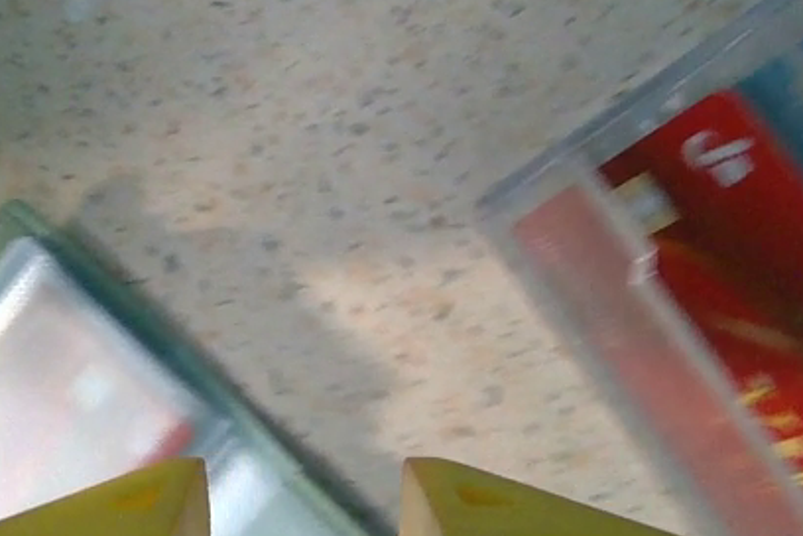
[request] What's the left-right separation from the fingertips to the red card at (x=762, y=302)? In inches, please. Reply in plain English.
[reply] About 3.3 in right.
[request] How far must the end effector move forward until its tips are level with the red card at (x=762, y=302)? In inches, please. Reply in plain English.
[reply] Approx. 1.9 in.
